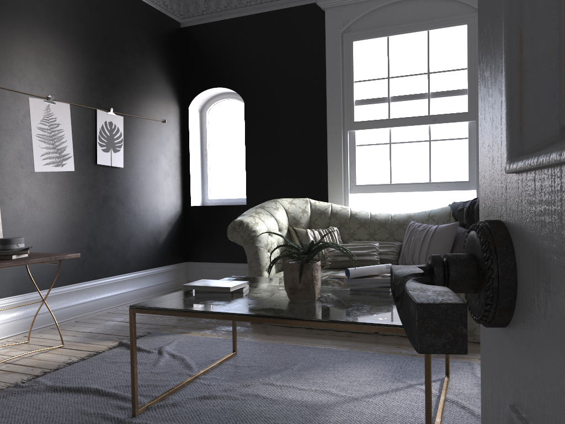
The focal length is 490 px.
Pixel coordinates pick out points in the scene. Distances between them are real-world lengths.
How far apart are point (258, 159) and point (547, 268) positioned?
19.6 ft

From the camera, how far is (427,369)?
1900mm

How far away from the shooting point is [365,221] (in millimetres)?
5010

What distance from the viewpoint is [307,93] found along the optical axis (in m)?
5.89

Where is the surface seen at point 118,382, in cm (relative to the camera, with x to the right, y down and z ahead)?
(-98, 97, 294)

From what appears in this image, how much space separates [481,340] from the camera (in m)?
0.41

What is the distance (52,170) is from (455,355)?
382 cm

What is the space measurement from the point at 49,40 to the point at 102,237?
197 cm

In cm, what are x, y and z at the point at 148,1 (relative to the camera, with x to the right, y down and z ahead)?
(-161, -264, 587)

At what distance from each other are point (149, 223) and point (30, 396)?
130 inches

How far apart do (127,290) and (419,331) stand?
564 centimetres

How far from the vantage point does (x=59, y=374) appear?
10.2ft

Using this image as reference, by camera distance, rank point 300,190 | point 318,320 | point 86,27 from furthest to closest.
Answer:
point 300,190, point 86,27, point 318,320

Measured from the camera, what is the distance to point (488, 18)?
1.24 feet

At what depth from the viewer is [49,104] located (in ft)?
14.9

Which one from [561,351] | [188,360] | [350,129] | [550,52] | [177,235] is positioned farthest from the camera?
[177,235]

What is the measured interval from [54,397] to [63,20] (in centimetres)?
363

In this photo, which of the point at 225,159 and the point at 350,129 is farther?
the point at 225,159

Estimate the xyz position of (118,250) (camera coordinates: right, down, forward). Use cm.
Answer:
(-180, 32, 540)

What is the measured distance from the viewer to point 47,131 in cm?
452

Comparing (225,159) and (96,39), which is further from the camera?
(225,159)

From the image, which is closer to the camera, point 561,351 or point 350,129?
point 561,351

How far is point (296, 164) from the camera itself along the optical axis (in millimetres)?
5976
